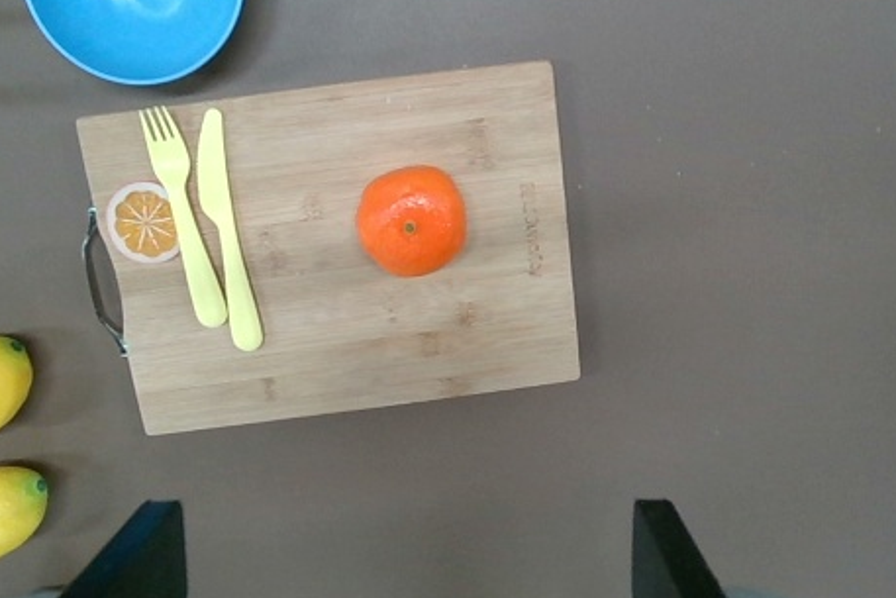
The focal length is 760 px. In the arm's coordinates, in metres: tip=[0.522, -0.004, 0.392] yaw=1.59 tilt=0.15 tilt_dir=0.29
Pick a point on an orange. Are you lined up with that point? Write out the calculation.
Orange: at (410, 212)
Where the gripper would land: (421, 208)
Offset right in the image ≈ -0.007 m
Offset up in the image ≈ -0.003 m
Image right, in the arm's axes = (cos(yaw), sin(yaw)) = (cos(1.59), sin(1.59)) = (-0.019, 1.000)
Image up, in the arm's axes = (-sin(yaw), cos(yaw)) = (-1.000, -0.019)
Move = offset right × image right + offset up × image up = -0.007 × (-0.019, 1.000) + (-0.003) × (-1.000, -0.019) = (0.003, -0.007) m
Target = tip + move = (0.522, -0.004) + (0.003, -0.007) = (0.525, -0.011) m
Length of the move = √(0.003² + (-0.007)²) = 0.008 m
Lined up (within 0.02 m)? 0.008 < 0.02, so yes
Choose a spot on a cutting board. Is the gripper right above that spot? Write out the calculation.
Cutting board: at (359, 338)
Where the gripper would land: (421, 208)
Offset right in the image ≈ -0.049 m
Offset up in the image ≈ -0.106 m
Image right, in the arm's axes = (cos(yaw), sin(yaw)) = (cos(1.59), sin(1.59)) = (-0.019, 1.000)
Image up, in the arm's axes = (-sin(yaw), cos(yaw)) = (-1.000, -0.019)
Move = offset right × image right + offset up × image up = -0.049 × (-0.019, 1.000) + (-0.106) × (-1.000, -0.019) = (0.107, -0.047) m
Target = tip + move = (0.522, -0.004) + (0.107, -0.047) = (0.629, -0.051) m
Length of the move = √(0.107² + (-0.047)²) = 0.117 m
Lined up (within 0.02 m)? 0.117 ≥ 0.02, so no
